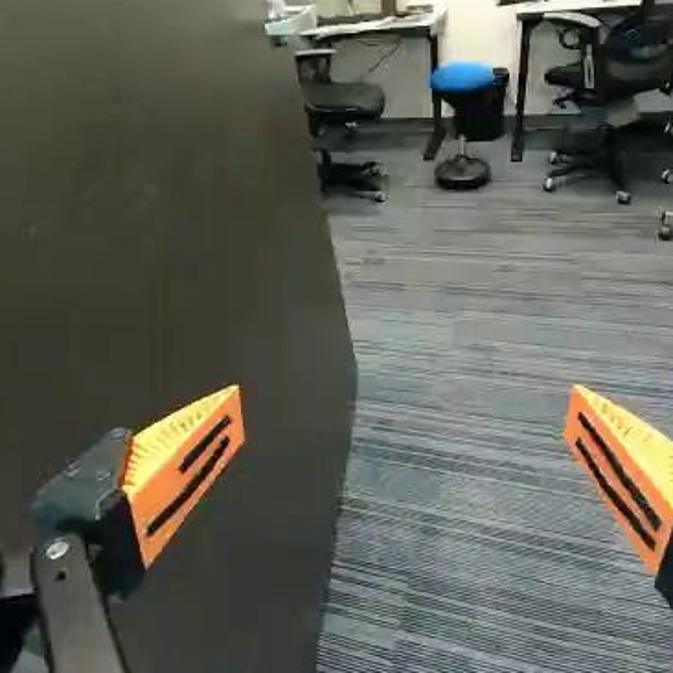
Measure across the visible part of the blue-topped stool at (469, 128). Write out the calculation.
Actual span ≈ 59.5 cm
Edges: (469, 63), (469, 188)
Span in pixels = 188 - 63 = 125 px
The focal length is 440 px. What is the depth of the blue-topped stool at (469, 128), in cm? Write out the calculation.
Distance from the camera = focal length × actual span / span in pixels = 440 × 59.5 / 125 = 209.4 cm
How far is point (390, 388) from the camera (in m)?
1.351
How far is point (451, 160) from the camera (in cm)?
249.1
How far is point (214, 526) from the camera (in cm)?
47.5
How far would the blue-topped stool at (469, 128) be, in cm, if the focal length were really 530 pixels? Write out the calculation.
Distance from the camera = focal length × actual span / span in pixels = 530 × 59.5 / 125 = 252.3 cm
